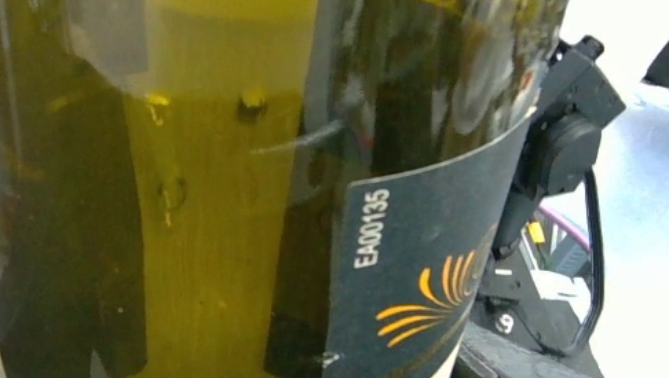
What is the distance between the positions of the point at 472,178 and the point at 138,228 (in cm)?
3.7

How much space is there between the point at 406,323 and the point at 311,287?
0.014 m

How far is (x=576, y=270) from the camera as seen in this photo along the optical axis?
1.451ft

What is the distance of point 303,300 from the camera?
0.066 m

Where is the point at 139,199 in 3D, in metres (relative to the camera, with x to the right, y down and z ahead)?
(-0.020, 0.001, 0.059)

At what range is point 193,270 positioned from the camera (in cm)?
6.3

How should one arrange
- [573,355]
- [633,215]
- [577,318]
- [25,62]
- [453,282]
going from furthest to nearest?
[633,215] → [577,318] → [573,355] → [453,282] → [25,62]

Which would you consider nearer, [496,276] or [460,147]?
[460,147]

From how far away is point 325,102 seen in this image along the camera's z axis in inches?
2.26

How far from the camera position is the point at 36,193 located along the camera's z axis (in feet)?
0.191

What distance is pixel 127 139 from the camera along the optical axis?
2.20 inches

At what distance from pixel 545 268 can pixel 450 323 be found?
38.1 centimetres

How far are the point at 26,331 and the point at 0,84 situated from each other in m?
0.031

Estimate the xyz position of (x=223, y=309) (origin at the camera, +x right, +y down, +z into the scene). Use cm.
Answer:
(-1.3, 1.4, 6.5)

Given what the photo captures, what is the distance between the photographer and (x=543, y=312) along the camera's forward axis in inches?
15.29

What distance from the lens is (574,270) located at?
44.2cm

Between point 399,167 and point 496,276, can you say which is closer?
point 399,167

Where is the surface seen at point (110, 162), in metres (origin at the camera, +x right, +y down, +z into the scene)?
(-0.022, -0.003, 0.057)

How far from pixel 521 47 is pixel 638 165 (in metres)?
0.574

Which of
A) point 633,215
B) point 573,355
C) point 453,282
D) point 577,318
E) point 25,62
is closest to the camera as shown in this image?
point 25,62

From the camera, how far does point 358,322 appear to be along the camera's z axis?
0.069 metres
